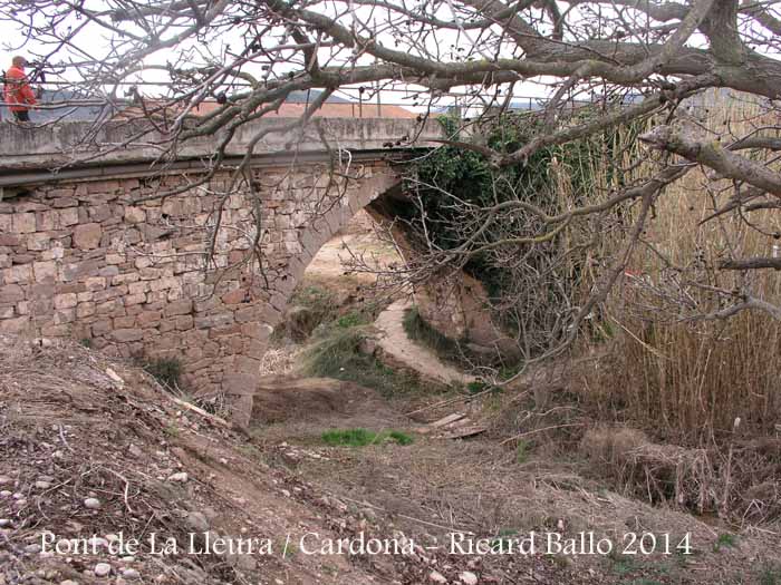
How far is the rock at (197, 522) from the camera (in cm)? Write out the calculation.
Edge pixels: (185, 521), (207, 521)
Physical span ~ 9.4 cm
Apparent span = 207 - 185 = 22 px
Focal length ~ 740 px
Distance = focal length * physical span / apparent span = 740 * 9.4 / 22 = 316.2 cm
